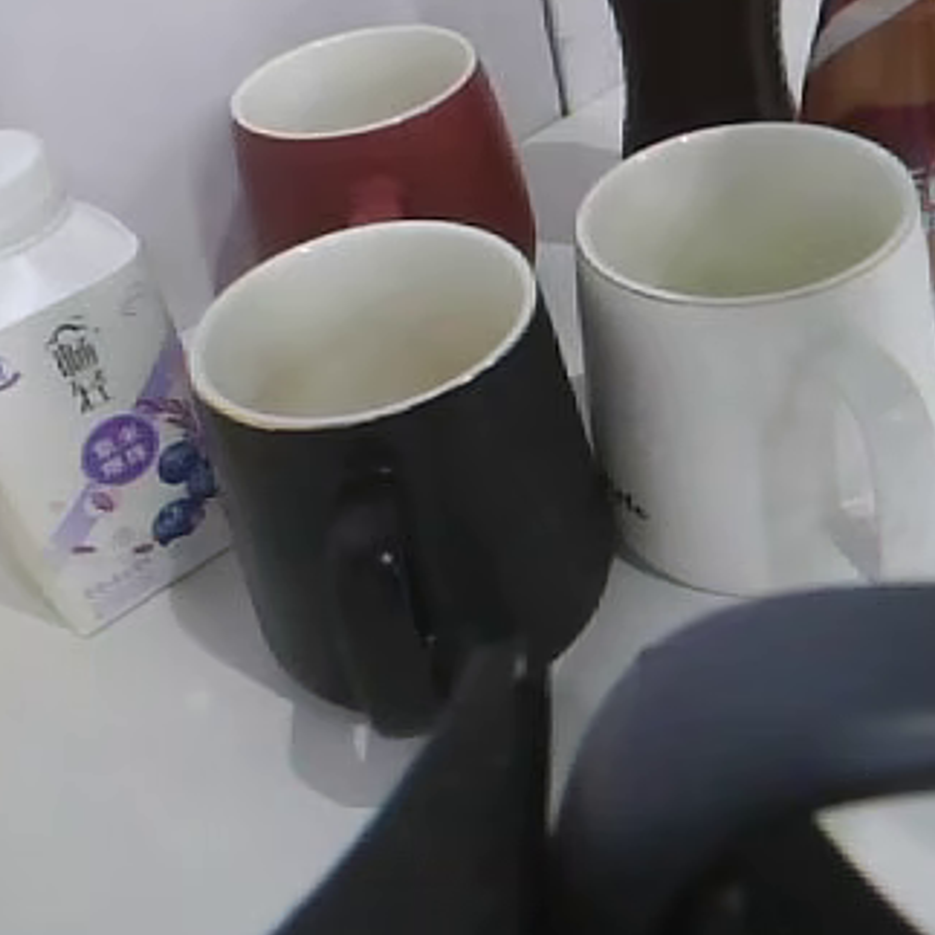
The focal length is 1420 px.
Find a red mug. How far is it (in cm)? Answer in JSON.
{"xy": [374, 143], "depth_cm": 42.1}
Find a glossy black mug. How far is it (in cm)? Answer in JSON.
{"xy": [398, 467], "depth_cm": 30.0}
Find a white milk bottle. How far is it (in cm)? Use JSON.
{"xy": [44, 377], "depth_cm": 35.0}
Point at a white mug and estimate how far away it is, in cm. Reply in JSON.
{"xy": [754, 377], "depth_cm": 31.8}
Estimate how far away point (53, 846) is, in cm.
32.9
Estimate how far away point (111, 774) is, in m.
0.344
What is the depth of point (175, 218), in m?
0.498
